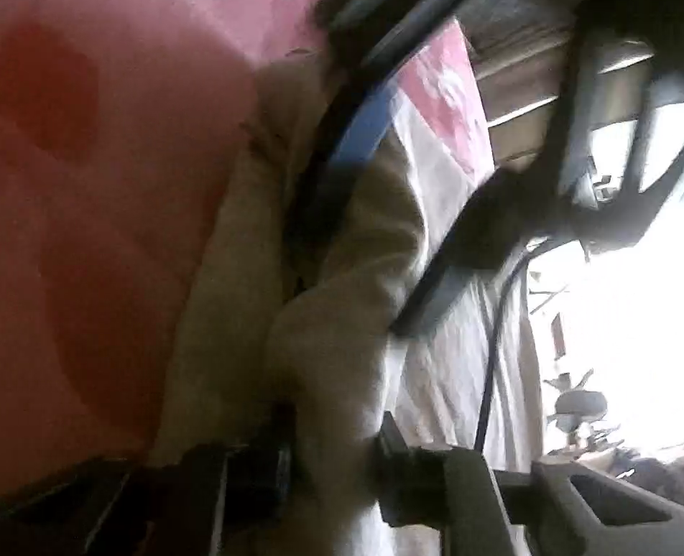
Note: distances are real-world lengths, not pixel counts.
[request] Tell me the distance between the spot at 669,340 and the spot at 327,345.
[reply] 333.0 cm
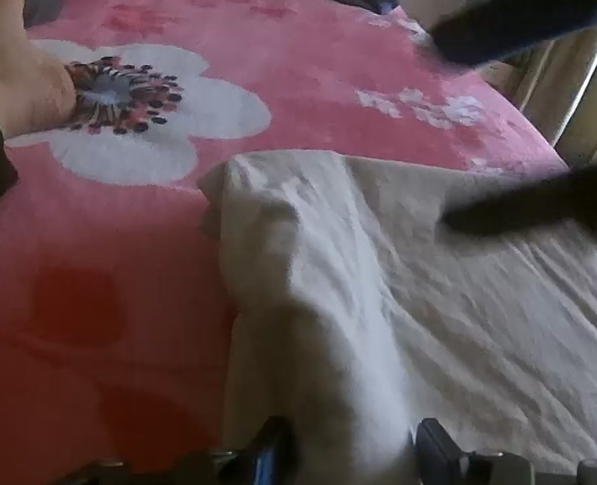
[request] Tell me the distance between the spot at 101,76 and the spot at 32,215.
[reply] 18.8 cm
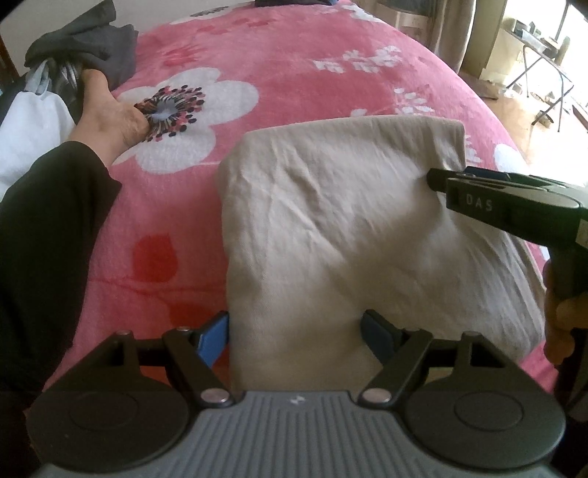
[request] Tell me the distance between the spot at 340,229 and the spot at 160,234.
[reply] 15.0 cm
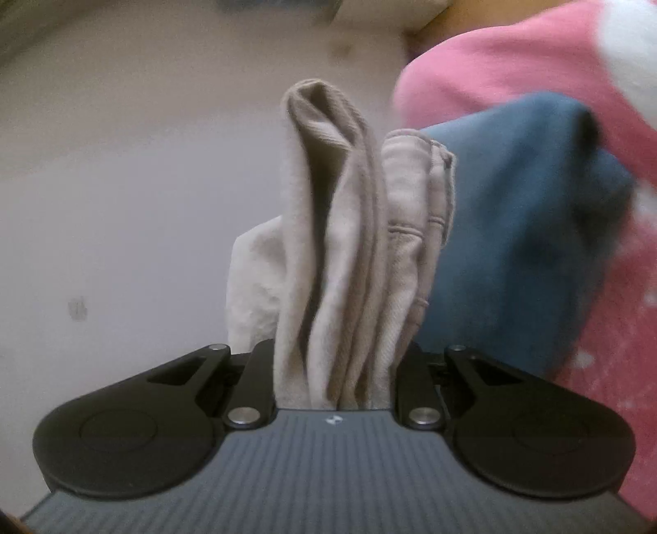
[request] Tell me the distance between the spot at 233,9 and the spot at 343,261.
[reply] 121.8 cm
